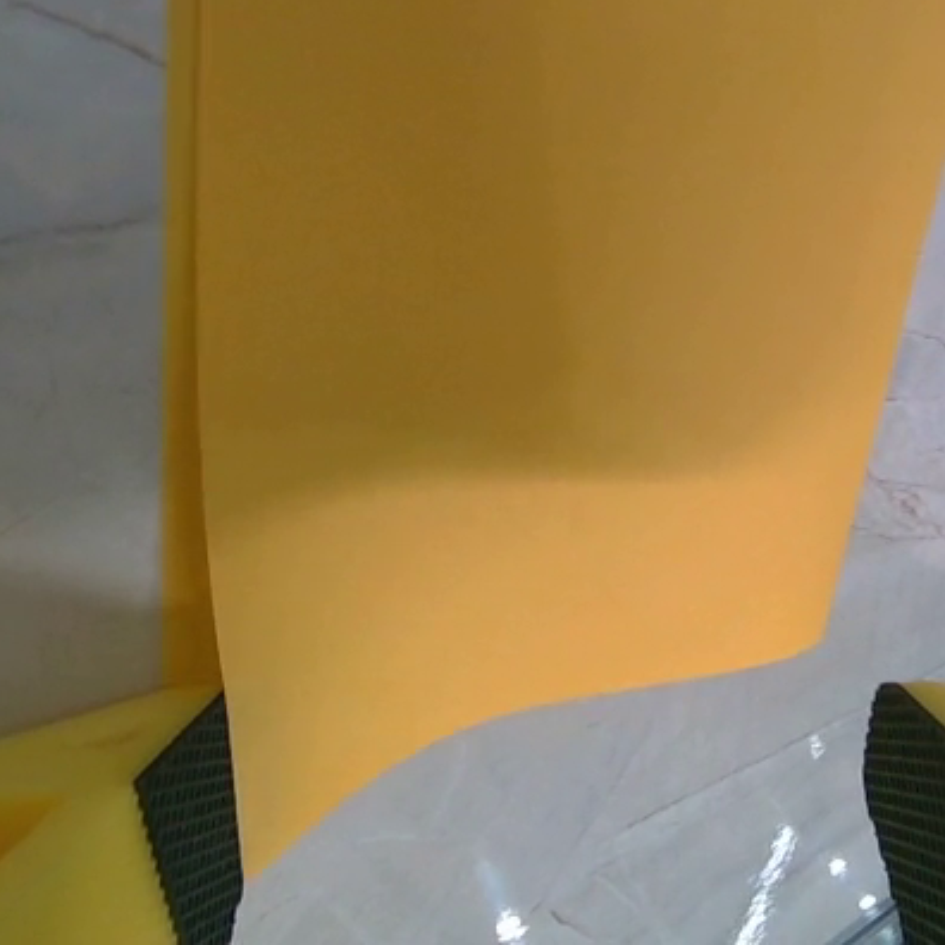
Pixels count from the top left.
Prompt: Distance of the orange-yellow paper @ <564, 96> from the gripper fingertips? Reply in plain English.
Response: 6.2 centimetres in a straight line.

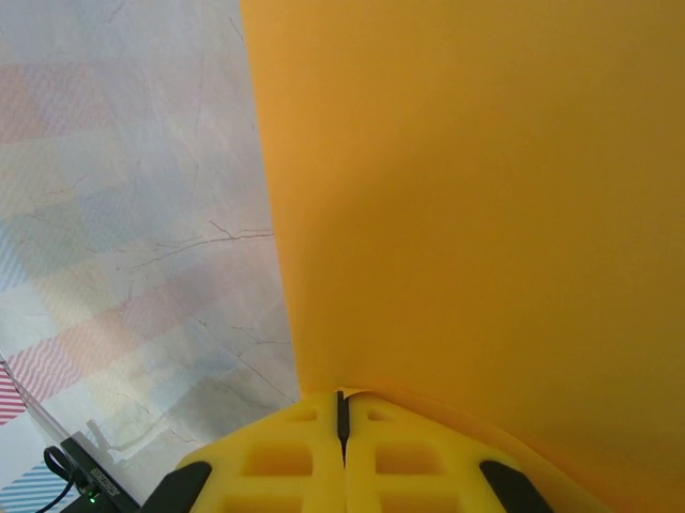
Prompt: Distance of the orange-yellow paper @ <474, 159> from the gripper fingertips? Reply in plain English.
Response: 6.3 centimetres in a straight line.

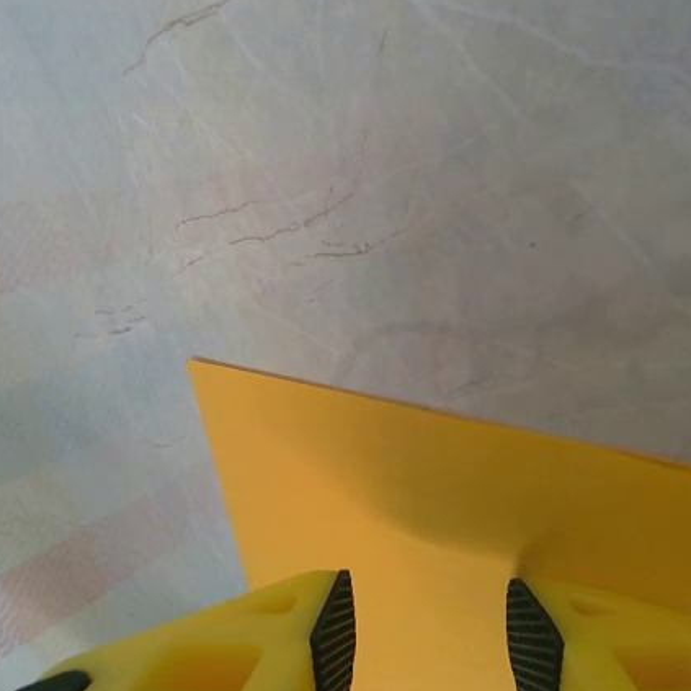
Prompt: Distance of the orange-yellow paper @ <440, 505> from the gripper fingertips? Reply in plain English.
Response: 1.4 centimetres in a straight line.

